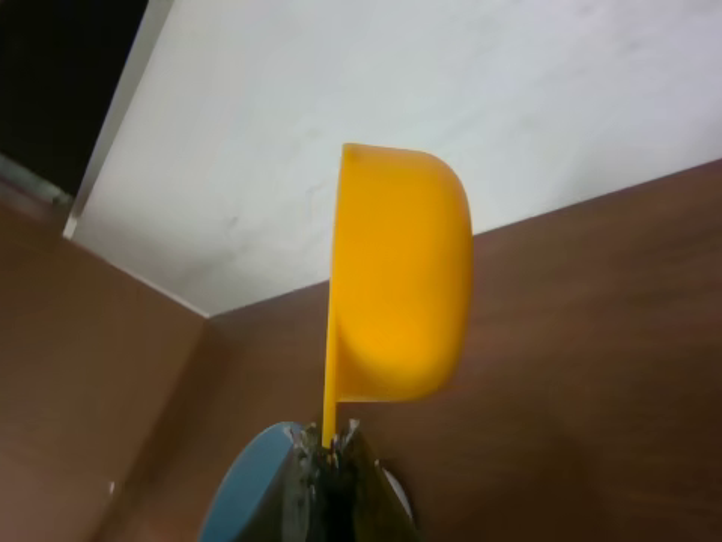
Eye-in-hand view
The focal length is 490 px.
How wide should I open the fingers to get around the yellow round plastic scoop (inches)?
1.1 inches
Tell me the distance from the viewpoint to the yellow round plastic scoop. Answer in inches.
3.8 inches
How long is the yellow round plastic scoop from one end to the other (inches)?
2.2 inches
